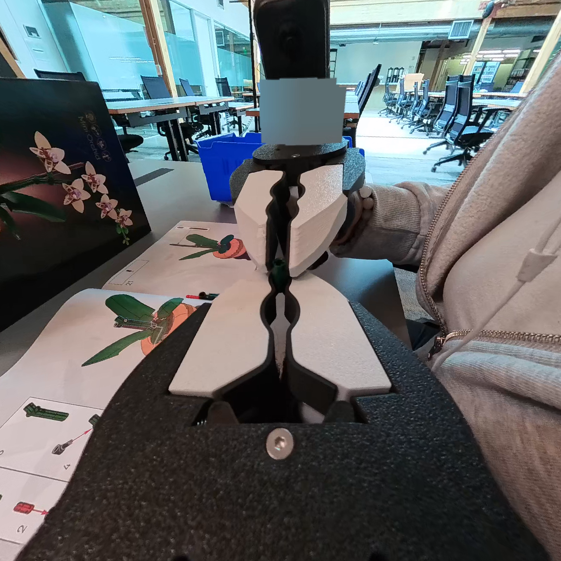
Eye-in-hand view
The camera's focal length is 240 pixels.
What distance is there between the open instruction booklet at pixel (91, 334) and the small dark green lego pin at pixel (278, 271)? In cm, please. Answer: 21.4 cm
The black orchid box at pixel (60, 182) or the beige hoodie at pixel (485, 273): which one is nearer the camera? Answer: the beige hoodie
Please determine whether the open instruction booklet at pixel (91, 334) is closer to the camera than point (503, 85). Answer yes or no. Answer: yes
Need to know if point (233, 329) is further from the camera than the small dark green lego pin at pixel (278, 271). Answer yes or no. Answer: no
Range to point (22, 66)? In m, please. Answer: 3.507 m
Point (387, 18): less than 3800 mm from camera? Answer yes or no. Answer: no
